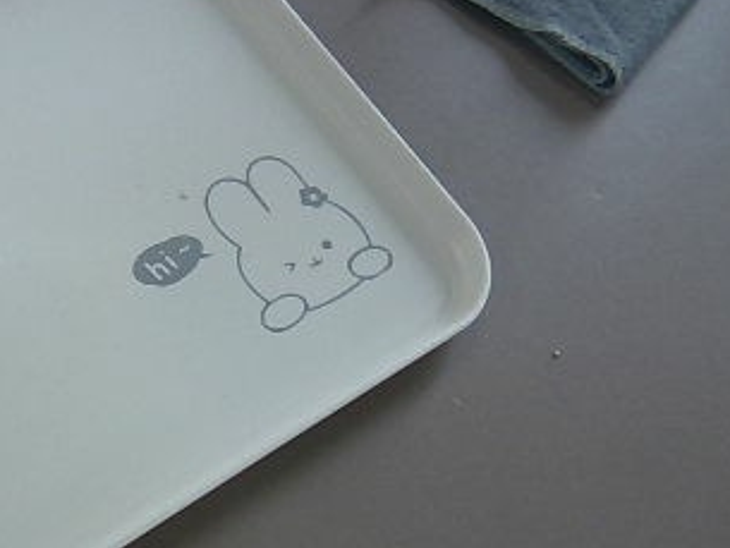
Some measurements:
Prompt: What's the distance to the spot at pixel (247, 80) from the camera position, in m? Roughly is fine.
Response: 0.44

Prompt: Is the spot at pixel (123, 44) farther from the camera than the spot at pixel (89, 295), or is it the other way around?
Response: spot at pixel (123, 44)

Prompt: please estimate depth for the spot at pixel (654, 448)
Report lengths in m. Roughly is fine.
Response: 0.41

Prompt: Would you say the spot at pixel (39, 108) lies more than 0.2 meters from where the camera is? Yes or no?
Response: yes

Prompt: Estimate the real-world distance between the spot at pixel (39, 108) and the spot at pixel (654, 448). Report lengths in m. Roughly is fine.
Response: 0.26

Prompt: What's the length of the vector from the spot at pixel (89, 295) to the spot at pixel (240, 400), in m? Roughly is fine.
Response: 0.06

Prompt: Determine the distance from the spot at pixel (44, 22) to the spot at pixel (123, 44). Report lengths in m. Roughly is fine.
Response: 0.03

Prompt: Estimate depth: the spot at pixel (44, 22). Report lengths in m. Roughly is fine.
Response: 0.42

